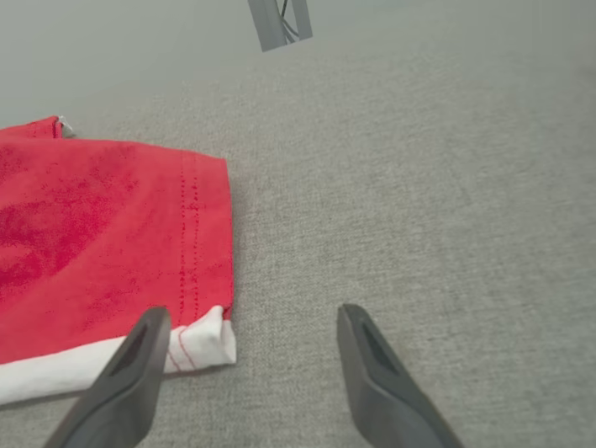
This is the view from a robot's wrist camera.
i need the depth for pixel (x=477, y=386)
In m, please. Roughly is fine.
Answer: 0.10 m.
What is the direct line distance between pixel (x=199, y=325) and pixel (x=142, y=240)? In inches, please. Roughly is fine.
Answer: 2 in.
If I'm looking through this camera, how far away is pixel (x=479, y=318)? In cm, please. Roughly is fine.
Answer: 11 cm.
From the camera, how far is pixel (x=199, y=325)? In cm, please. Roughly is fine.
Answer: 12 cm.
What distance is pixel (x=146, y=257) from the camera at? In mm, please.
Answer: 147 mm.
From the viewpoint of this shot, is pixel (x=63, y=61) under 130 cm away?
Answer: Yes.
